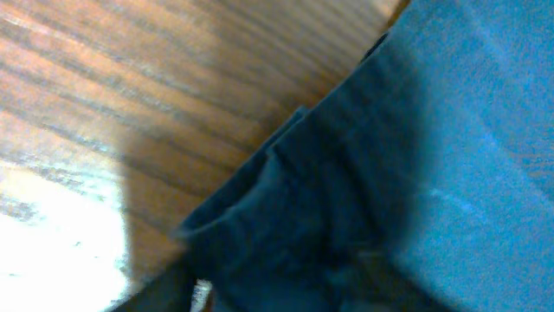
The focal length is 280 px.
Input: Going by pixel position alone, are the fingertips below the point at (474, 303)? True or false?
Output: false
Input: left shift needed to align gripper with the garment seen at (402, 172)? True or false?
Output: false
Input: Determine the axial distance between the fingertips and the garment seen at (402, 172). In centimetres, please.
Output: 3.8 centimetres
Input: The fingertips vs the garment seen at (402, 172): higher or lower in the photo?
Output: lower
